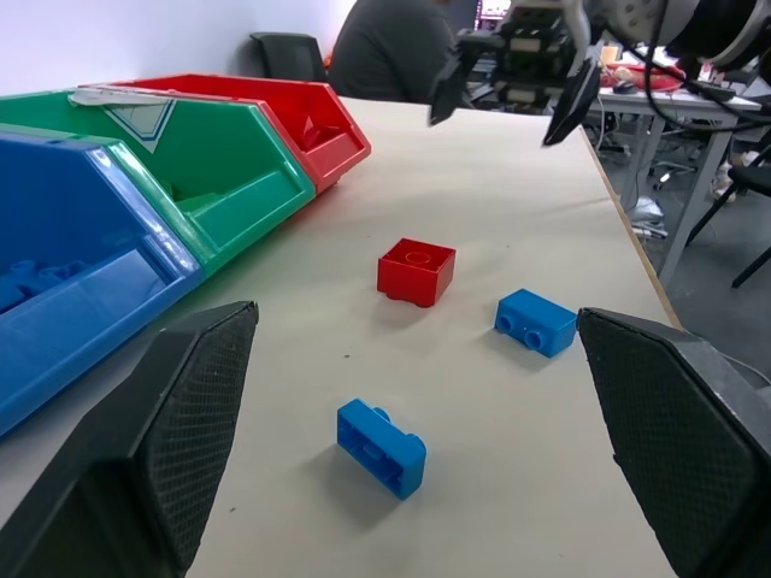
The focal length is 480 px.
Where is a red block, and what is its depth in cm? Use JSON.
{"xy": [416, 270], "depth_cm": 24.0}
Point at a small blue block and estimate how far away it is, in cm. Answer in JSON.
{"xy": [536, 322], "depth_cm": 21.4}
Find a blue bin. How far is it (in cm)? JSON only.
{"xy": [84, 273], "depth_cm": 16.8}
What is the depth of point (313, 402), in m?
0.18
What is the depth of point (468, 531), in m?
0.14
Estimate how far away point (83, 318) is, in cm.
15.8
